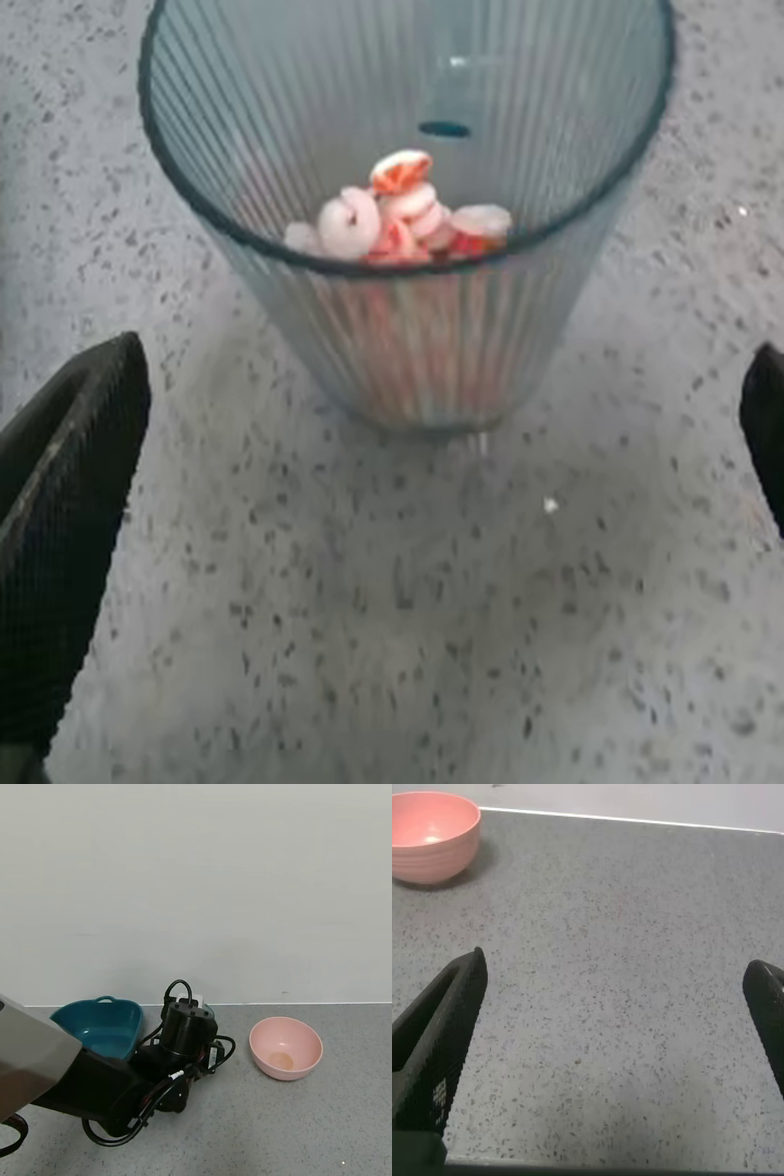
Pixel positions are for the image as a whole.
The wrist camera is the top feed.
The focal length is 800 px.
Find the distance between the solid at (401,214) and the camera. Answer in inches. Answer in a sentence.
The camera sees the solid at (401,214) at a depth of 8.0 inches.

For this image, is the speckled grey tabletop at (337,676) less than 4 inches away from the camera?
Nope

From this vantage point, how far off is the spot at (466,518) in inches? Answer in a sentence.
From where the picture was taken, the spot at (466,518) is about 8.0 inches away.

